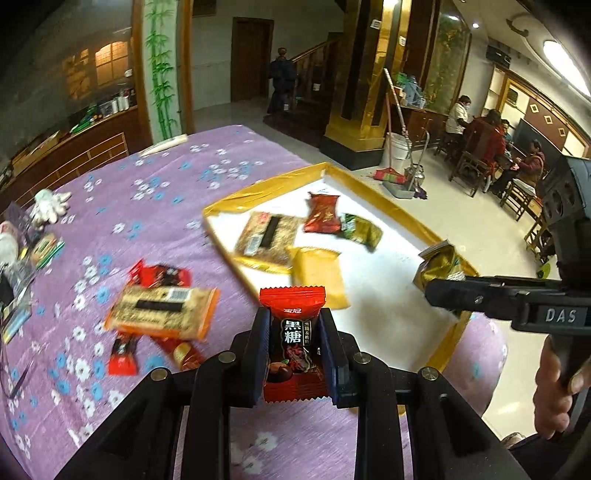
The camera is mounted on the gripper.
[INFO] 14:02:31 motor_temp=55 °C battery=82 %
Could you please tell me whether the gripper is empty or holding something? The gripper is holding a small wrapped snack.
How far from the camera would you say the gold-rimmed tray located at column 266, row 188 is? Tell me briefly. 13.2 inches or so.
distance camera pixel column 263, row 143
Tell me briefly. About 20.9 inches from the camera.
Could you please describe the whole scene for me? A black gripper holds a small wrapped snack above a table covered with a patterned cloth, where more packaged snacks lie on and beside a tray. Behind the table is a large indoor room with people seated on the right, cleaning tools standing on the floor, and a person near a staircase.
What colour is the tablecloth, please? Purple, with white and blue flowers.
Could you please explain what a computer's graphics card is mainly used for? It processes and renders images so they can be shown on a display.
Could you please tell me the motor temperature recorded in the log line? 55 °C
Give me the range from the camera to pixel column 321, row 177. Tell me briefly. 15.4 inches or so.
